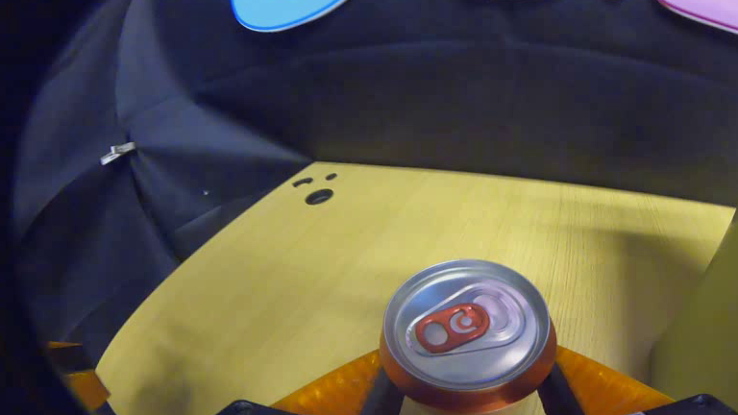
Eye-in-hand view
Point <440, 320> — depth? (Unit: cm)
Around 8.7 cm

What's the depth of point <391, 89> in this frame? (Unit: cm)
Around 43.4 cm

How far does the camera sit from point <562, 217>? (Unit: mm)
Around 358 mm

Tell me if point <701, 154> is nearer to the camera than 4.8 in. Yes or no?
No

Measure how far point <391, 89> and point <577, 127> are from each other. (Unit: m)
Around 0.272 m

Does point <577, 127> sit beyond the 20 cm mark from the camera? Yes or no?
Yes

